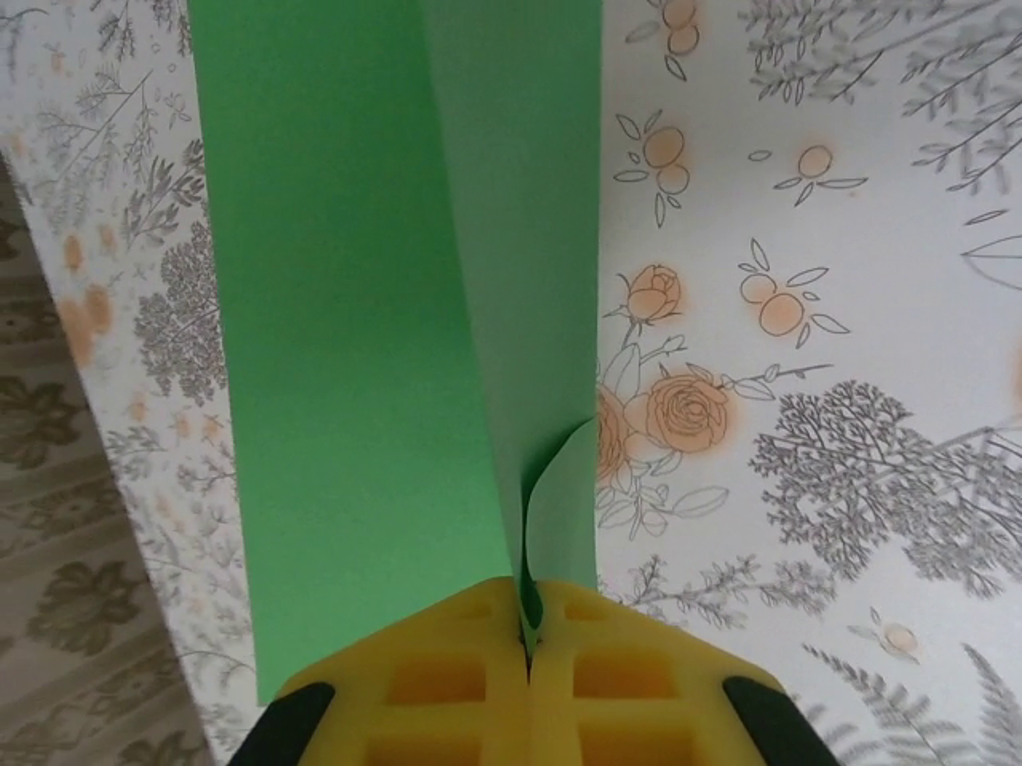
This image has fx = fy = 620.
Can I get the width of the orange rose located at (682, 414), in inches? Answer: Somewhere near 1.1 inches.
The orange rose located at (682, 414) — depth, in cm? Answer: Looks like 20.3 centimetres.
